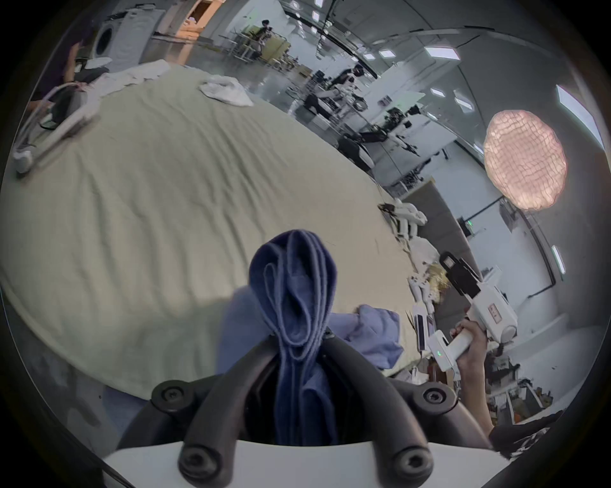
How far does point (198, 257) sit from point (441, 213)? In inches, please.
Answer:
Approximately 53.4 in
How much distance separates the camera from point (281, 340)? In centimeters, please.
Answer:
Approximately 7.8 cm
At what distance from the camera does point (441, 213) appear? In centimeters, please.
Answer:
Approximately 100.5 cm
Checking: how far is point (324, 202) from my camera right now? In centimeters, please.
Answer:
Approximately 55.6 cm
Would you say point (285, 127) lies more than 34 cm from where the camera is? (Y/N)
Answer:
Y
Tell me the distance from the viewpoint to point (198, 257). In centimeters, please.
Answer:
Approximately 23.7 cm
